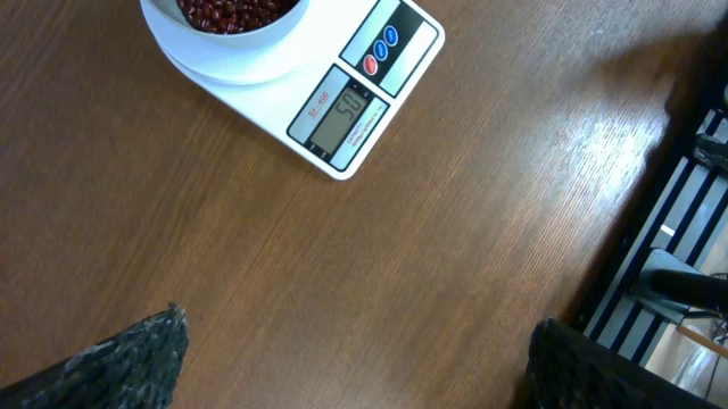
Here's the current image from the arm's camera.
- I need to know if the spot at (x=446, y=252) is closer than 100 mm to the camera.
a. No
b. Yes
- a
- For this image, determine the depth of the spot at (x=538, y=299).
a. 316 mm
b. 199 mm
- a
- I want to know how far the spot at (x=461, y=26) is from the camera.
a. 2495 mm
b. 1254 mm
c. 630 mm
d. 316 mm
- d
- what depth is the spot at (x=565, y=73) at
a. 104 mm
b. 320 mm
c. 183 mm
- b
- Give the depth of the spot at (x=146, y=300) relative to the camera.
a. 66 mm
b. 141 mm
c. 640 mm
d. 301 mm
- d
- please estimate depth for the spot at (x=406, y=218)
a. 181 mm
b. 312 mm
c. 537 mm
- b
